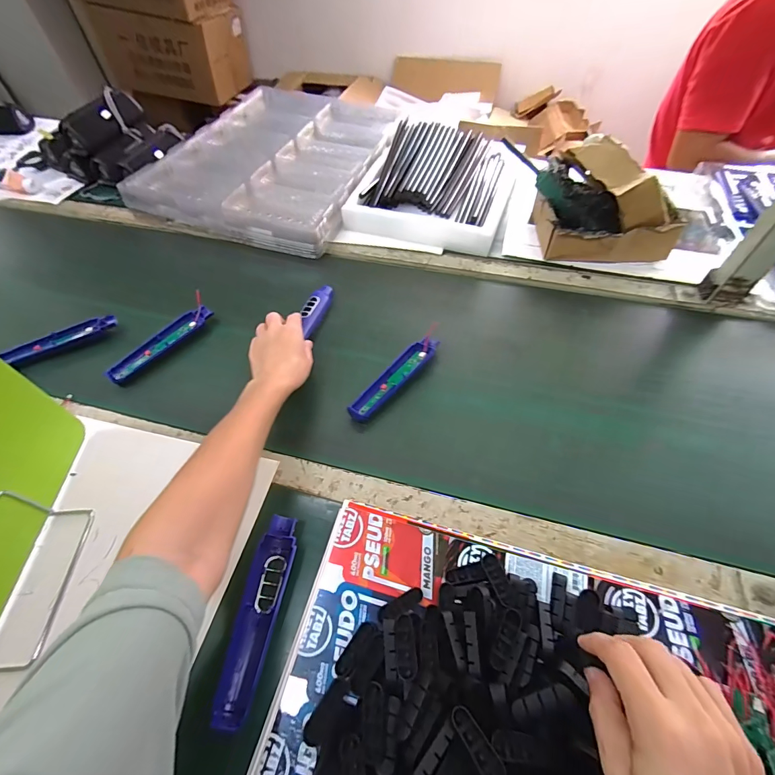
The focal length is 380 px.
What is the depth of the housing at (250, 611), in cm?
36.6
